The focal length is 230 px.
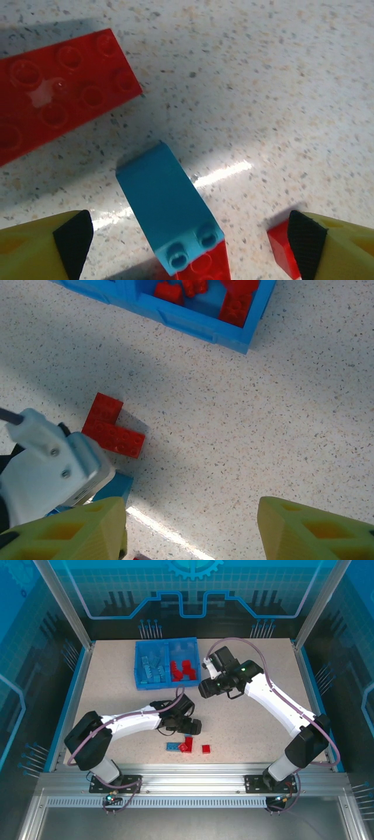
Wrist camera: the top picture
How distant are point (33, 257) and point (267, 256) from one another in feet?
0.527

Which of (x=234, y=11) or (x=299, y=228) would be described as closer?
(x=299, y=228)

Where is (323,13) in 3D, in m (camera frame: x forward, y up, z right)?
(0.147, 0.083, 0.089)

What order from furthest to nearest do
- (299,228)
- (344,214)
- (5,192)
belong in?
(344,214), (5,192), (299,228)

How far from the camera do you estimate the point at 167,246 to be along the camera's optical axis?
10.1cm

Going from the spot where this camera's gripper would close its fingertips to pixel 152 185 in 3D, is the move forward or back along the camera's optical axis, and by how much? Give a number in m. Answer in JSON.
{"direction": "forward", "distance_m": 0.020}

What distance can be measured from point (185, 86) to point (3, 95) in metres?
0.083

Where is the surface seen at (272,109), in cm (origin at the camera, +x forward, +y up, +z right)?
(14.9, 2.0, 5.6)

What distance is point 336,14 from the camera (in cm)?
15.0

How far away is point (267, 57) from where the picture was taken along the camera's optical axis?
0.465 feet

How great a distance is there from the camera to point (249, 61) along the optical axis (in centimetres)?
13.9

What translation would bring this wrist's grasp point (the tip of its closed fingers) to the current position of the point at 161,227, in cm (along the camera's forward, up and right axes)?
(1.0, -0.6, -1.3)

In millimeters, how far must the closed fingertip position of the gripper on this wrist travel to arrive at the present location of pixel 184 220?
12

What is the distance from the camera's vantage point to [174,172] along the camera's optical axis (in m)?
0.116

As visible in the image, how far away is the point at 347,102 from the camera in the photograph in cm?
16.6

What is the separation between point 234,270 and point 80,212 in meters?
0.128

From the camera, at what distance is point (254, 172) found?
0.154 m

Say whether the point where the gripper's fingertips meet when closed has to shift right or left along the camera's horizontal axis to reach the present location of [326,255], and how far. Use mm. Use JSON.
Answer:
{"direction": "right", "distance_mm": 41}

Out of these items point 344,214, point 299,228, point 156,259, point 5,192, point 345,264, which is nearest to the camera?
point 345,264

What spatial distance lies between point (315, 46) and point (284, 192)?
0.339 feet

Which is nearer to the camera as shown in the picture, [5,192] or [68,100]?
[68,100]

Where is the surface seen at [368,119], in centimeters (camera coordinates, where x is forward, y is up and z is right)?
(17.6, 1.5, 14.2)

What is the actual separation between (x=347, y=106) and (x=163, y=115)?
0.138m

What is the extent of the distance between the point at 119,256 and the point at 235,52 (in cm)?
14.2

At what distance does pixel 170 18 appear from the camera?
0.398ft

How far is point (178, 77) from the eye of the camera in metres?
0.128

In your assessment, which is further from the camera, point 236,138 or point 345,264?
point 236,138
